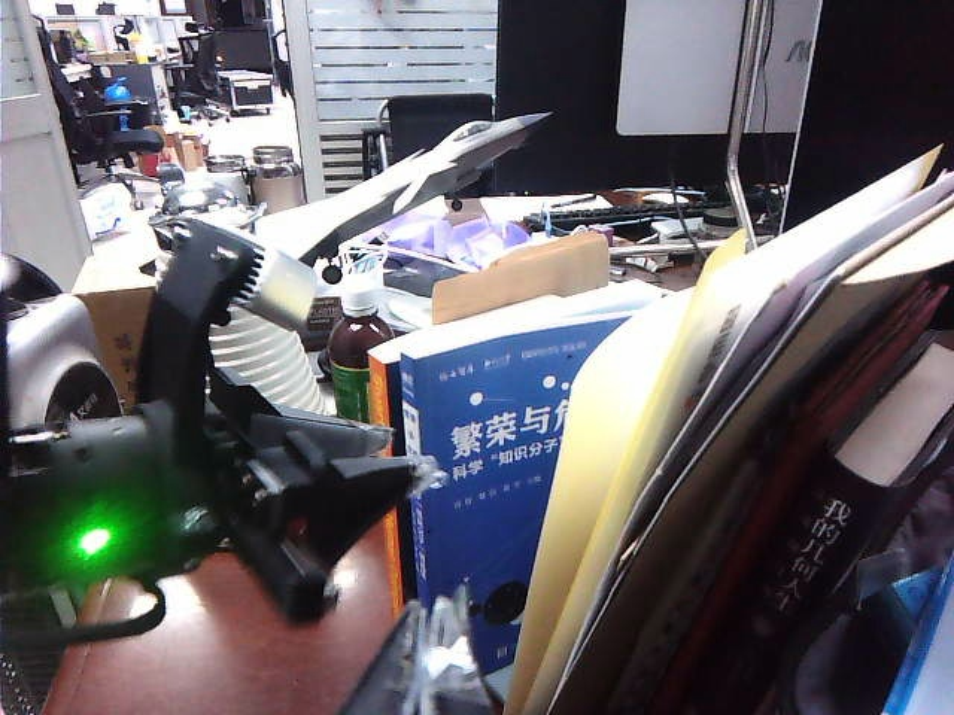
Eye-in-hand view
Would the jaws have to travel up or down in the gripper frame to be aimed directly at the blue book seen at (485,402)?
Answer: To aim directly at the blue book seen at (485,402), the end effector must shift, in its own frame, down.
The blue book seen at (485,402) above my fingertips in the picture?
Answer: Yes.
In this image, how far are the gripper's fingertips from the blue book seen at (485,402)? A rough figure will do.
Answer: About 25 cm from the blue book seen at (485,402).
